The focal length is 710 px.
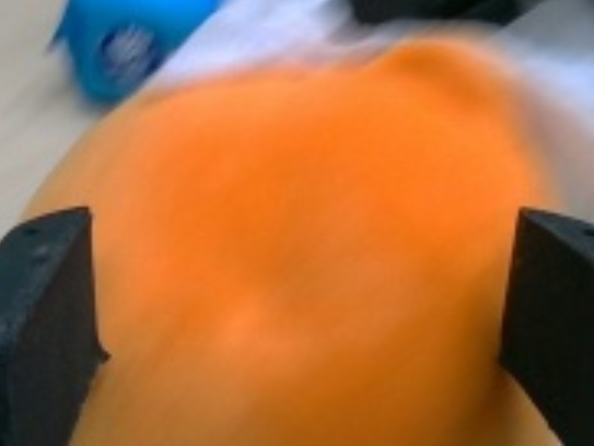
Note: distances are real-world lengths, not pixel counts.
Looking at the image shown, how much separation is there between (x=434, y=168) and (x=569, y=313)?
0.031 metres

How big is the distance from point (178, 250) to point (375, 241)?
0.027 metres

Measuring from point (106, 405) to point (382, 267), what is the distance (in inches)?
1.60

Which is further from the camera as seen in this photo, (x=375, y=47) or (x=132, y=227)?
(x=375, y=47)

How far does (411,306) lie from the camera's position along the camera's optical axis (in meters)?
0.097

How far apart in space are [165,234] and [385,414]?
0.041 m

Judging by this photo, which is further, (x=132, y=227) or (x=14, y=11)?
(x=14, y=11)

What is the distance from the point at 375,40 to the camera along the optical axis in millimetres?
144

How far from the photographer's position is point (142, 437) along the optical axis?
0.088 metres

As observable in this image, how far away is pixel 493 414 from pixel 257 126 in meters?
0.060

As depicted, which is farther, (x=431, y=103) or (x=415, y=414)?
(x=431, y=103)

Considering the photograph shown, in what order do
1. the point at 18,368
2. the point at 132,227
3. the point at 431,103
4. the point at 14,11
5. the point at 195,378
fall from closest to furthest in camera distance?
1. the point at 18,368
2. the point at 195,378
3. the point at 132,227
4. the point at 431,103
5. the point at 14,11

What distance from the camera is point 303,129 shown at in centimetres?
12.4

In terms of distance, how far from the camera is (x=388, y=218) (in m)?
0.099

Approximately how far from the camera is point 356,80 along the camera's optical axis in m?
0.133

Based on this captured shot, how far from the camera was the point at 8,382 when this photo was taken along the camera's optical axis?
65 mm

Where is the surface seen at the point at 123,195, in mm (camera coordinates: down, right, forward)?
(-5, -28, 114)

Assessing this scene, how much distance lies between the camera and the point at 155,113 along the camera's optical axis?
0.122 m

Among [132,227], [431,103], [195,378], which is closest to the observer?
[195,378]

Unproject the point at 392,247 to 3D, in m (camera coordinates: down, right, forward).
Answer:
(0.003, 0.013, 0.099)

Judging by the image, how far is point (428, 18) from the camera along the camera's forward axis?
0.146 m

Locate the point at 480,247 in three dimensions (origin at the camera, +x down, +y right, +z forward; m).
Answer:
(0.003, 0.026, 0.105)

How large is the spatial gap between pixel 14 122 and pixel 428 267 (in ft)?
0.917
